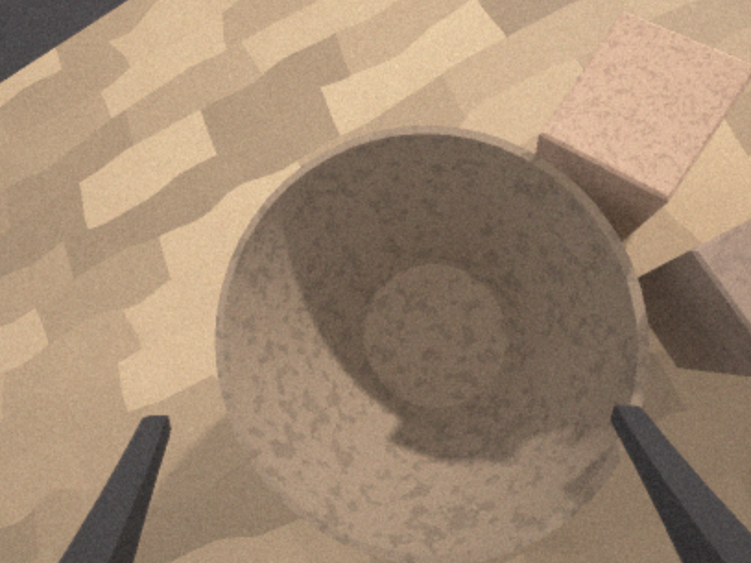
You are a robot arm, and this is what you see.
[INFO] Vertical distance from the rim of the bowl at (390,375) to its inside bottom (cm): 5.1 cm
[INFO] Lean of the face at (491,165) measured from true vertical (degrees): 24°
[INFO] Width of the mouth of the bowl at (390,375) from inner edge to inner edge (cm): 10.2 cm
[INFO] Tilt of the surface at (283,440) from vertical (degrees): 26°
